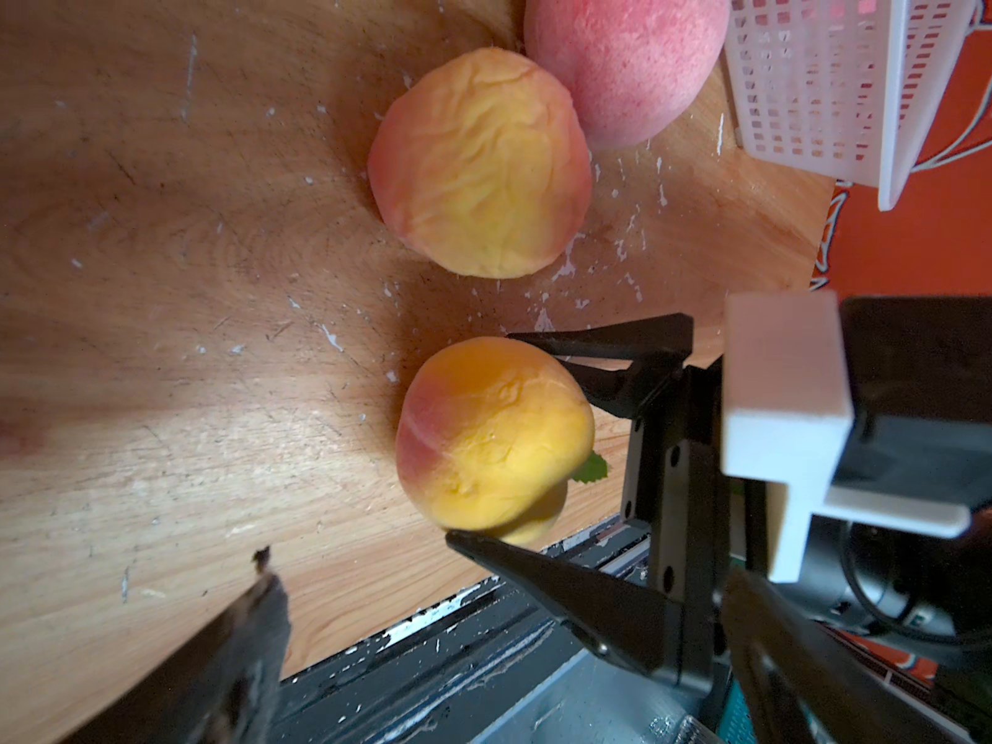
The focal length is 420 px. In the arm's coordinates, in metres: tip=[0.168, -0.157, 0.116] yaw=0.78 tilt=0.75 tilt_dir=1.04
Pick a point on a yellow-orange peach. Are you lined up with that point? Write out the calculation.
Yellow-orange peach: at (478, 156)
Where the gripper would land if lowered straight down: (323, 437)
Gap right in the picture ≈ 0.033 m
Gap up in the picture ≈ 0.093 m
Picture right, in the arm's axes = (cos(yaw), sin(yaw)) = (cos(0.78), sin(0.78)) = (0.711, 0.703)
Picture up, in the arm's axes = (-sin(yaw), cos(yaw)) = (-0.703, 0.711)
Move = gap right · picture right + gap up · picture up = 0.033 · (0.711, 0.703) + 0.093 · (-0.703, 0.711) = (-0.042, 0.089) m
New position = tip + move = (0.168, -0.157) + (-0.042, 0.089) = (0.126, -0.068) m
Length of the move = √((-0.042)² + 0.089²) = 0.098 m
Lined up (within 0.02 m)? 0.098 ≥ 0.02, so no
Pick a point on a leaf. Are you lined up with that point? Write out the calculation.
Leaf: at (594, 469)
Where the gripper would land if lowered straight down: (323, 437)
Gap right in the picture ≈ 0.082 m
Gap up in the picture ≈ -0.014 m
Picture right, in the arm's axes = (cos(yaw), sin(yaw)) = (cos(0.78), sin(0.78)) = (0.711, 0.703)
Picture up, in the arm's axes = (-sin(yaw), cos(yaw)) = (-0.703, 0.711)
Move = gap right · picture right + gap up · picture up = 0.082 · (0.711, 0.703) + (-0.014) · (-0.703, 0.711) = (0.068, 0.048) m
New position = tip + move = (0.168, -0.157) + (0.068, 0.048) = (0.236, -0.109) m
Length of the move = √(0.068² + 0.048²) = 0.083 m
Lined up (within 0.02 m)? 0.083 ≥ 0.02, so no
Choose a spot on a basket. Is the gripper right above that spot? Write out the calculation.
Basket: at (838, 68)
Where the gripper would land if lowered straight down: (323, 437)
Gap right in the picture ≈ 0.287 m
Gap up in the picture ≈ 0.158 m
Picture right, in the arm's axes = (cos(yaw), sin(yaw)) = (cos(0.78), sin(0.78)) = (0.711, 0.703)
Picture up, in the arm's axes = (-sin(yaw), cos(yaw)) = (-0.703, 0.711)
Move = gap right · picture right + gap up · picture up = 0.287 · (0.711, 0.703) + 0.158 · (-0.703, 0.711) = (0.093, 0.314) m
New position = tip + move = (0.168, -0.157) + (0.093, 0.314) = (0.261, 0.157) m
Length of the move = √(0.093² + 0.314²) = 0.327 m
Lined up (within 0.02 m)? 0.327 ≥ 0.02, so no
